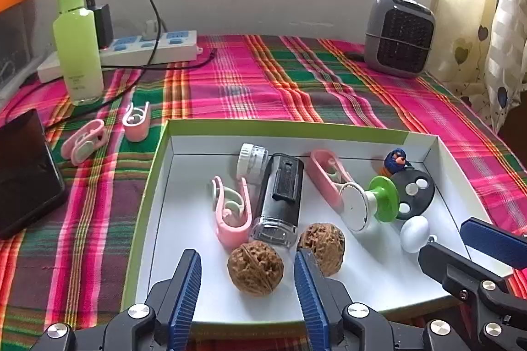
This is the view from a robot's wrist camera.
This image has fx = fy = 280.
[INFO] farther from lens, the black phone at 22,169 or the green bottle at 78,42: The green bottle.
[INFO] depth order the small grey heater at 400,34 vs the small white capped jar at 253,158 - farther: The small grey heater.
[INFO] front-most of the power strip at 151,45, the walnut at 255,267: The walnut.
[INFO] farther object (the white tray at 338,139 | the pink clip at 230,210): The white tray.
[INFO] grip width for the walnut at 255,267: 30 mm.
